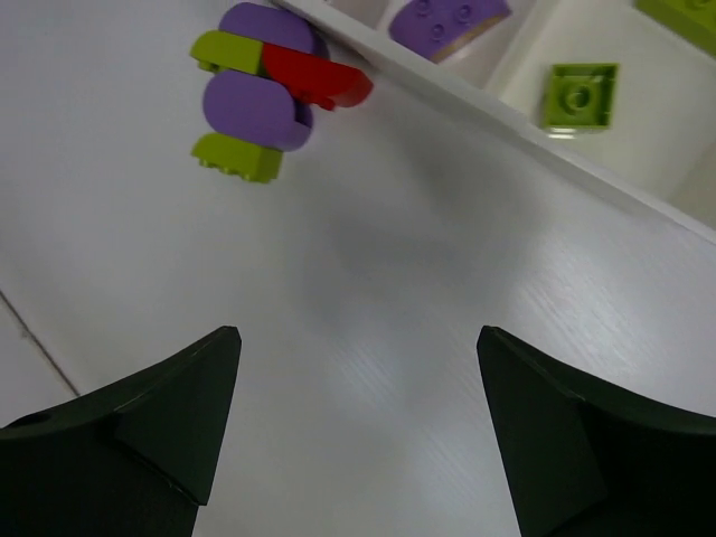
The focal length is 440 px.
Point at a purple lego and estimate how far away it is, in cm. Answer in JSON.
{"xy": [252, 109], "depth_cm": 26.4}
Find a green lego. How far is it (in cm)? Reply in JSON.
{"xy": [580, 88], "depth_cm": 22.9}
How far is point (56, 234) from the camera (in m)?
0.35
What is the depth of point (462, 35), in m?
0.23
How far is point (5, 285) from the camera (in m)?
0.38
